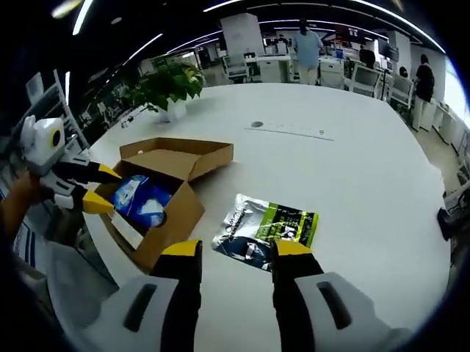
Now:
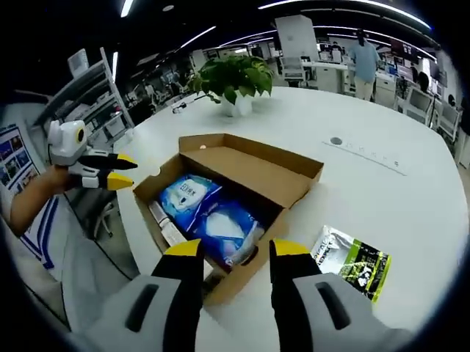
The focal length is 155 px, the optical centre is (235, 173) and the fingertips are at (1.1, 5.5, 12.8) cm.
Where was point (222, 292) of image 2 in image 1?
[142, 250]
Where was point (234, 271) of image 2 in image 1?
[149, 231]
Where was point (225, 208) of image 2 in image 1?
[154, 194]
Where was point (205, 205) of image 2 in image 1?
[138, 194]
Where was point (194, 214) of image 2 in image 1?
[130, 202]
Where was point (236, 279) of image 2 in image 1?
[151, 237]
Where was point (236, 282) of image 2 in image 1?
[152, 240]
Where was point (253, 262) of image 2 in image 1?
[167, 224]
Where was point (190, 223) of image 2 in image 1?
[129, 209]
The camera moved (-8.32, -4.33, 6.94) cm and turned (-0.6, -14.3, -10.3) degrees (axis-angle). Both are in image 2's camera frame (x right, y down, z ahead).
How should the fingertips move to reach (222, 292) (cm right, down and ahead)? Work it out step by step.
In image 1: (142, 250)
Lens distortion: too large to triangulate
Estimated depth ≈ 14.0 cm
Right of the camera ≈ -1.6 cm
Down from the camera ≈ 13.8 cm
Offset = (right, down, depth) - fingertips = (-1.6, 13.8, 14.0) - (1.1, 5.5, 12.8) = (-2.7, 8.3, 1.2) cm
Between the fingers? no
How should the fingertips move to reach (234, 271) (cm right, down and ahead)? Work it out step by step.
In image 1: (149, 231)
Lens distortion: too large to triangulate
Estimated depth ≈ 14.1 cm
Right of the camera ≈ -0.1 cm
Down from the camera ≈ 10.5 cm
Offset = (right, down, depth) - fingertips = (-0.1, 10.5, 14.1) - (1.1, 5.5, 12.8) = (-1.2, 5.0, 1.3) cm
Between the fingers? no
